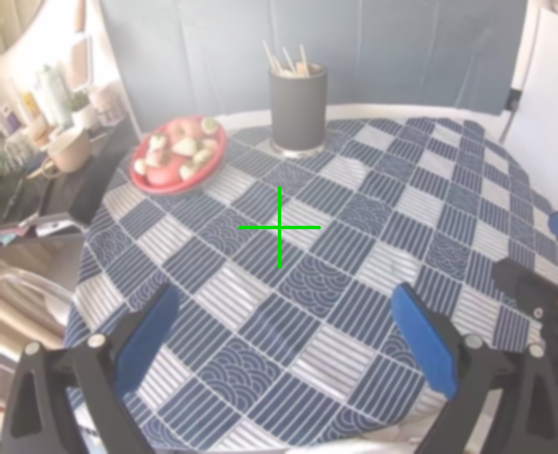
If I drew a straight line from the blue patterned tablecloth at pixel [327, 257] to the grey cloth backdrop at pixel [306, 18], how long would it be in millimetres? roughly 495 millimeters
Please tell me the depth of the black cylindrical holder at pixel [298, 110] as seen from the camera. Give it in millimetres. roughly 426 millimeters
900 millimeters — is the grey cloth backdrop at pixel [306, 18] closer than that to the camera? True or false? true
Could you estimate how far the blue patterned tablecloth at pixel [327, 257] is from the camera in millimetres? roughly 357 millimeters
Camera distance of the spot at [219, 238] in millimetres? roughly 386 millimeters
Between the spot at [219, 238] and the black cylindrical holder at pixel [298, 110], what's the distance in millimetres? roughly 254 millimeters
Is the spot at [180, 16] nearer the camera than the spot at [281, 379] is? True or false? false
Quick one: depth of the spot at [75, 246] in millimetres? roughly 522 millimeters
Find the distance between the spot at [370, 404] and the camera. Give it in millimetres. roughly 230 millimeters
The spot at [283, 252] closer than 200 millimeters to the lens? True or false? false
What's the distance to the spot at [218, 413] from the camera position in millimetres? roughly 234 millimeters
